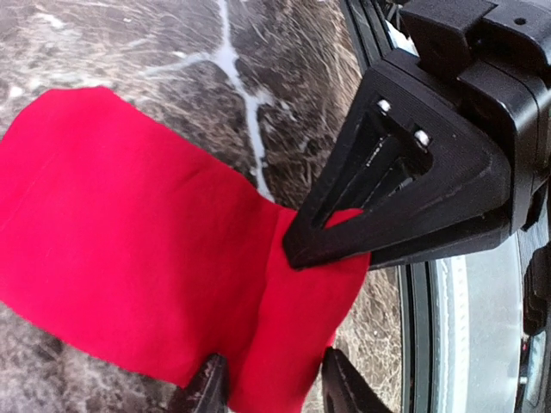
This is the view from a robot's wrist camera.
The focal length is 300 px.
1. Is the camera closer to pixel [55, 46] than to pixel [152, 47]? (Y/N)
Y
2. what is distance of pixel [75, 61] to the camera
Answer in inches. No need to be exact.
about 3 inches
3. Checking: how far is the sock seen at [129, 240] from pixel [75, 61]? Answer in inches. No need to be exact.
about 3 inches
4. Depth of the sock seen at [129, 240] from the viewer? Answer in inches. No need to be exact.
about 3 inches
5. Compute the depth of pixel [427, 370] in camera coordinates. Answer in inches. No need to be exact.
about 7 inches
